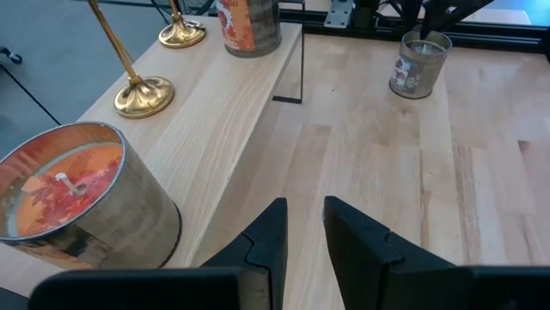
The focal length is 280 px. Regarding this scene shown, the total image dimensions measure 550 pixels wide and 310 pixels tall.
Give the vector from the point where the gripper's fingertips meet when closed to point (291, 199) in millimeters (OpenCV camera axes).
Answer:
(10, 39, 284)

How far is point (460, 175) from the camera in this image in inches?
15.73

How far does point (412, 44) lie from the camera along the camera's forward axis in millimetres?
465

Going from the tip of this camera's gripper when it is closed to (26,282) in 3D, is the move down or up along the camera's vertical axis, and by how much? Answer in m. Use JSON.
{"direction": "down", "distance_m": 0.071}

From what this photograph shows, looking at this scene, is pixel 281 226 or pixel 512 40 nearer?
pixel 281 226

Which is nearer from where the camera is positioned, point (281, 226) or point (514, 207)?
point (281, 226)

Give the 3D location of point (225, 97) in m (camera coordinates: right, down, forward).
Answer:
(-0.057, -0.067, 0.309)

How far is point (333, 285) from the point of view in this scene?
1.056 feet

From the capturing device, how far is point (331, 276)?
327 millimetres

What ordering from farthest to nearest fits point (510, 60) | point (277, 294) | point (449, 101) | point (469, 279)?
point (510, 60)
point (449, 101)
point (277, 294)
point (469, 279)

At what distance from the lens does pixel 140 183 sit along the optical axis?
0.539ft

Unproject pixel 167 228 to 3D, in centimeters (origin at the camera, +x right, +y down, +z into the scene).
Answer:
(-7.8, 5.0, 19.6)

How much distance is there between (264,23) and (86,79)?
2.255 m

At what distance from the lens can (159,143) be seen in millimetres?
273

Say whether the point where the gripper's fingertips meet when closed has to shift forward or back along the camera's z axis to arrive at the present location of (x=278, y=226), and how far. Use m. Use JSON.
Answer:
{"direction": "back", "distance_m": 0.031}

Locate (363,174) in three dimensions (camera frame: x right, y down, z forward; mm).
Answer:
(128, 24, 412)

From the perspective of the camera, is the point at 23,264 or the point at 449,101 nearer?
the point at 23,264

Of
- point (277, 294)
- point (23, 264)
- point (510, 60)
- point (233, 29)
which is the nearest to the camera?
point (277, 294)

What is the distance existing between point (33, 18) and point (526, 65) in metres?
3.762

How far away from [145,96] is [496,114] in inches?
21.30

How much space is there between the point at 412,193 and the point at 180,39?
1.252 ft

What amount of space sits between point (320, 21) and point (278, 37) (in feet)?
1.204

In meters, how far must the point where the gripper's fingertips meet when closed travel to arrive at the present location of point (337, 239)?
0.024

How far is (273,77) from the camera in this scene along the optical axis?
1.070 feet

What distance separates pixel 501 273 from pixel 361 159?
0.407 meters

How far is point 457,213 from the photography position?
36.4 cm

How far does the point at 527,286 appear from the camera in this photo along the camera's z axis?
35 mm
